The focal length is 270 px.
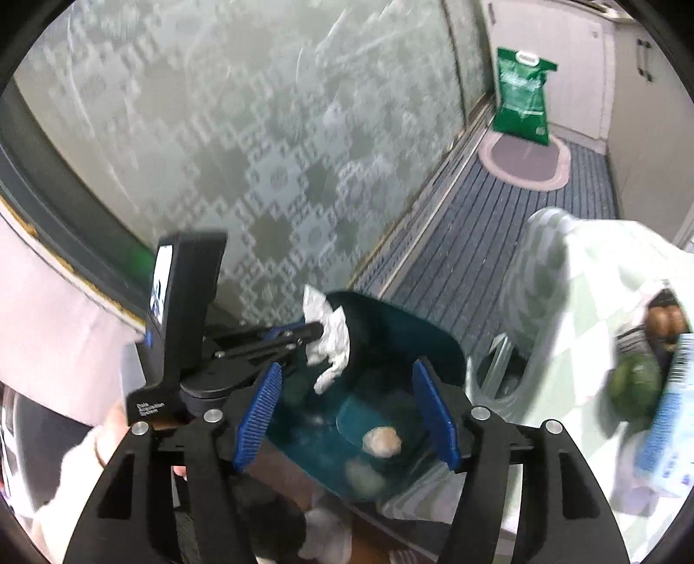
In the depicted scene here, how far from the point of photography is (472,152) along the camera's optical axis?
80.0cm

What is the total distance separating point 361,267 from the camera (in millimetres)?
554

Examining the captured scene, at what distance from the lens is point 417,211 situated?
63.7 cm

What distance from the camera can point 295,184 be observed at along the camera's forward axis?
33.8 centimetres

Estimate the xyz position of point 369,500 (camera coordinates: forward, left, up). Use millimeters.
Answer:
(213, -24, -214)

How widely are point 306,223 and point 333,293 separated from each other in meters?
0.116

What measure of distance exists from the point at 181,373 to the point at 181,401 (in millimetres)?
16

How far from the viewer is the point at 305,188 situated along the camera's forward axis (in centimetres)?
35.5

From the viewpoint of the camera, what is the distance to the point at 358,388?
21.66 inches

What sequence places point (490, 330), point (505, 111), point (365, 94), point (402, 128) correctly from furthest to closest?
point (505, 111) > point (490, 330) > point (402, 128) > point (365, 94)

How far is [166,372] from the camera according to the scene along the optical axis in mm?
112

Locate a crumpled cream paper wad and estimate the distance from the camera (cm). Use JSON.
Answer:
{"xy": [382, 440], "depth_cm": 46.3}

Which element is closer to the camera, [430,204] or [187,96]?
[187,96]

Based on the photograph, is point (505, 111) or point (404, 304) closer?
point (404, 304)

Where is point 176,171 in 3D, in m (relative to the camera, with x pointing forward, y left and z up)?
(0.208, 0.171, 0.123)

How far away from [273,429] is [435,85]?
80.1 cm

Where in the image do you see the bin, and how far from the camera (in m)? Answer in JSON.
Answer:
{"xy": [390, 329], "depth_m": 0.386}

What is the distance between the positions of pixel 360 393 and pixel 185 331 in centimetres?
47.9

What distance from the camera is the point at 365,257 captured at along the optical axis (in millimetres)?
550
